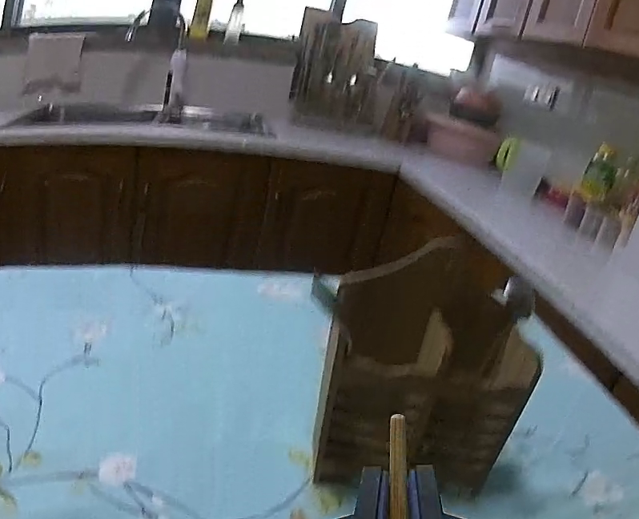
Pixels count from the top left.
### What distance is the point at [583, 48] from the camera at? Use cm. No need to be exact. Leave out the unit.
105

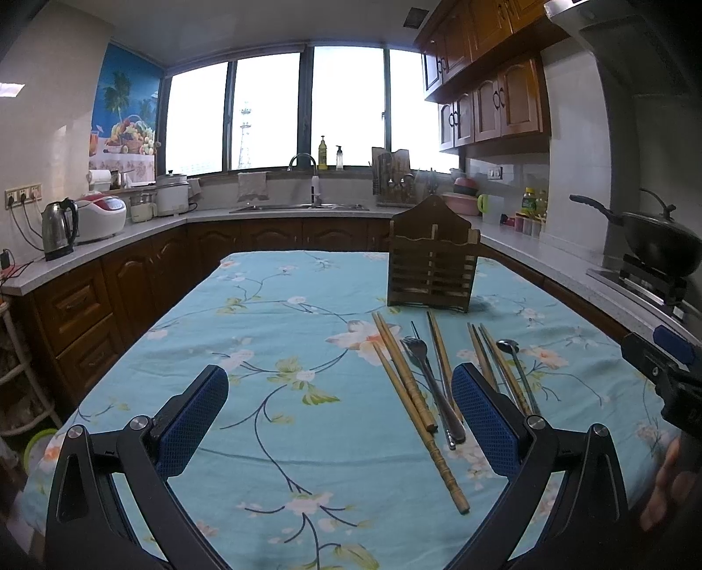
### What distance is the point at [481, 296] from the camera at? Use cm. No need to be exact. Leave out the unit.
48

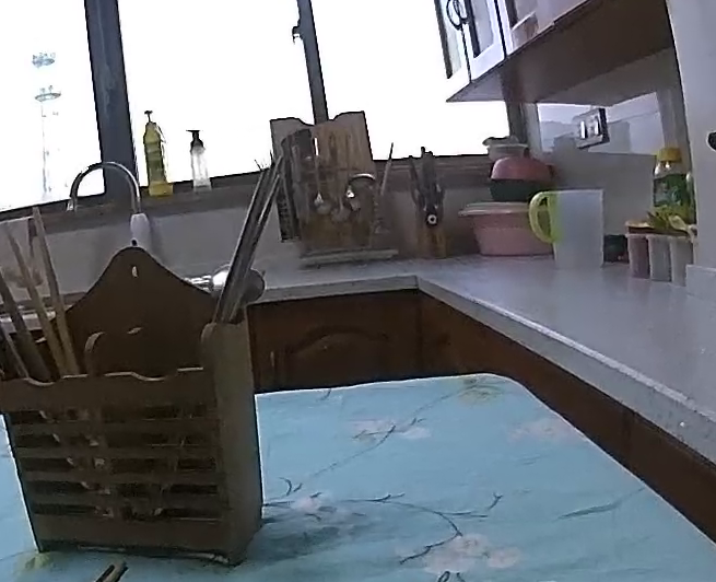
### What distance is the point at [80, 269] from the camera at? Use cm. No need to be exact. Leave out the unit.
190

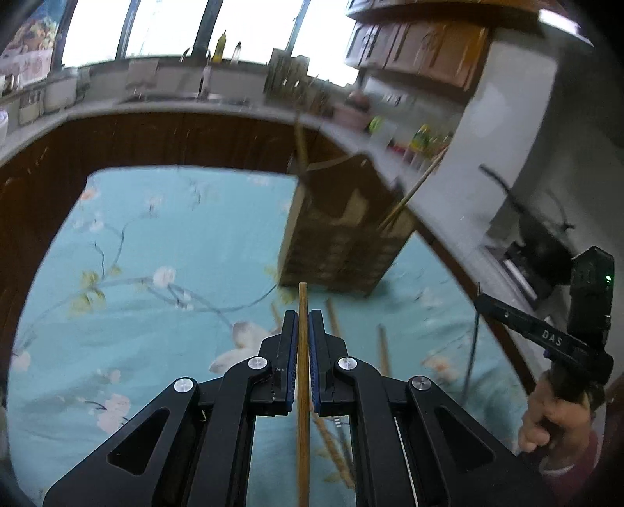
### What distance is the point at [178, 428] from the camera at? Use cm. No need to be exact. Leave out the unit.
5

